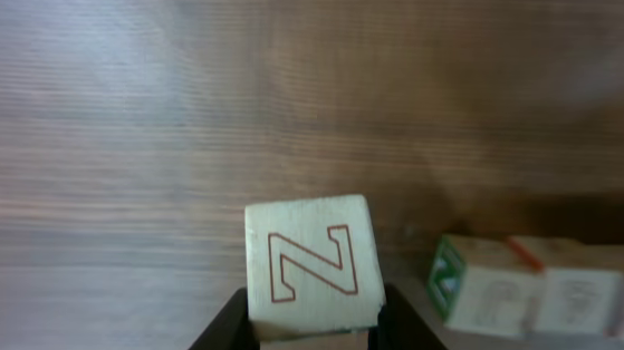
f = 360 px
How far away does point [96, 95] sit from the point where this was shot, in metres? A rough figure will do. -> Around 0.15 m.
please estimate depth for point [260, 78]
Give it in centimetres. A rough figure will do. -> Around 15 cm.
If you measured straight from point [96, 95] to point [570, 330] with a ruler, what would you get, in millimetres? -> Around 216 mm.
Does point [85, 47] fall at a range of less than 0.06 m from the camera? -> Nope.
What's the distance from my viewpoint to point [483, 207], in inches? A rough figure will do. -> Around 6 in.
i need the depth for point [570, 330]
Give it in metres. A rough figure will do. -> Around 0.14 m.
